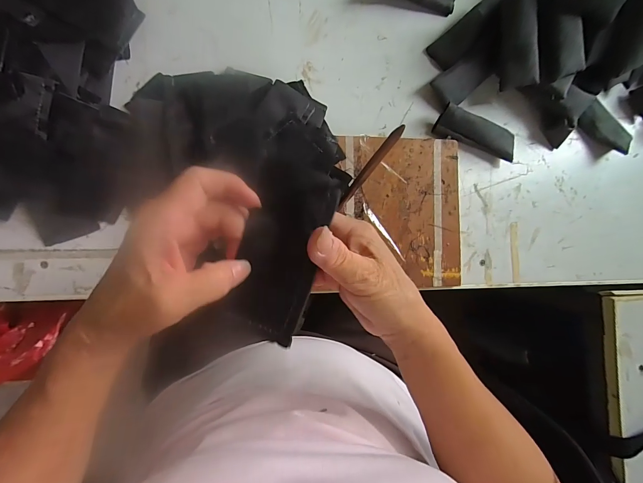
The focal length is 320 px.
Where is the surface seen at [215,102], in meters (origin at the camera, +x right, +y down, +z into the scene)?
(-0.113, -0.149, 0.342)

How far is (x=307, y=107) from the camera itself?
0.35 metres

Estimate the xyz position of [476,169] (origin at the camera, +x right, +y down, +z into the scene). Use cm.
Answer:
(19.7, -9.1, 39.6)

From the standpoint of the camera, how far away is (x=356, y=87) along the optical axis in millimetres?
384

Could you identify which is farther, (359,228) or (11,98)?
(11,98)

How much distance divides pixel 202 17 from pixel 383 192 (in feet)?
0.96

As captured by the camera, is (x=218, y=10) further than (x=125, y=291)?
Yes

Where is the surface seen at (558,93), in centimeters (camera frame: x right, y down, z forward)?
(28.5, -17.9, 37.1)

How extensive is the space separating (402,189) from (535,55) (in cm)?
21.3

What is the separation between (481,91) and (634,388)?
1.398ft

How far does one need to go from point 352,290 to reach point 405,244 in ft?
0.59

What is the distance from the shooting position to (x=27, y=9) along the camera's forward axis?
0.32 meters

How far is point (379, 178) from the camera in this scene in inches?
14.76

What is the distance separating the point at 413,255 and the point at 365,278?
183mm

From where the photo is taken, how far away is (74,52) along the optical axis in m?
0.33

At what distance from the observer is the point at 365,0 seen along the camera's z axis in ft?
1.27

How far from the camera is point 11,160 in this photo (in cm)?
31.4

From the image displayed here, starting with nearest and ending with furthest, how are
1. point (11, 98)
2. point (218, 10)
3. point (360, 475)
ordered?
point (360, 475)
point (11, 98)
point (218, 10)

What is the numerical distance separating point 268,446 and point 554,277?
1.285 ft

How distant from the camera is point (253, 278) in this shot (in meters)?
0.21

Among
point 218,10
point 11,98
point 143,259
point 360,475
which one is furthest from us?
point 218,10

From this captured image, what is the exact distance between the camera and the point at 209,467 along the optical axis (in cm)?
20.4

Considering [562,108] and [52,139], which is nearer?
[52,139]
